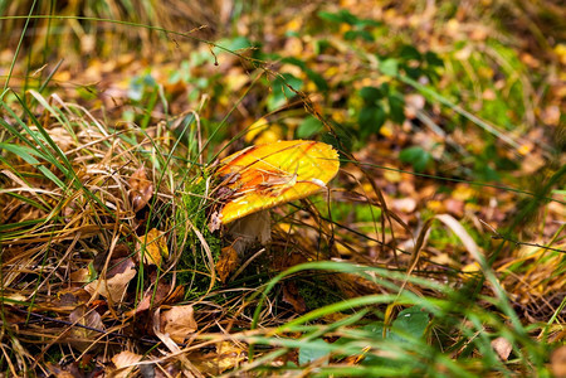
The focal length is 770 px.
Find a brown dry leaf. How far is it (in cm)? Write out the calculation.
Location: (115, 281)
Edges: (92, 294), (135, 266)
Apparent size = sqrt((135 - 92)^2 + (294 - 266)^2) = 51 px
Physical size ≈ 4.6 cm
Distance = focal length * physical size / apparent size = 770 * 4.6 / 51 = 69.5 cm
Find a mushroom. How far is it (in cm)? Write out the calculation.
Location: (269, 184)
Edges: (211, 226), (328, 145)
Apparent size = sqrt((328 - 211)^2 + (226 - 145)^2) = 142 px
Physical size ≈ 12.6 cm
Distance = focal length * physical size / apparent size = 770 * 12.6 / 142 = 68.3 cm
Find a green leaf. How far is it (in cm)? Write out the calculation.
Location: (409, 324)
Edges: (388, 337), (428, 313)
Apparent size = sqrt((428 - 388)^2 + (337 - 313)^2) = 47 px
Physical size ≈ 3.9 cm
Distance = focal length * physical size / apparent size = 770 * 3.9 / 47 = 63.9 cm
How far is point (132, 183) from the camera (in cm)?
79.5
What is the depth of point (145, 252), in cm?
71.8
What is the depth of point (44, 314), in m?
0.685
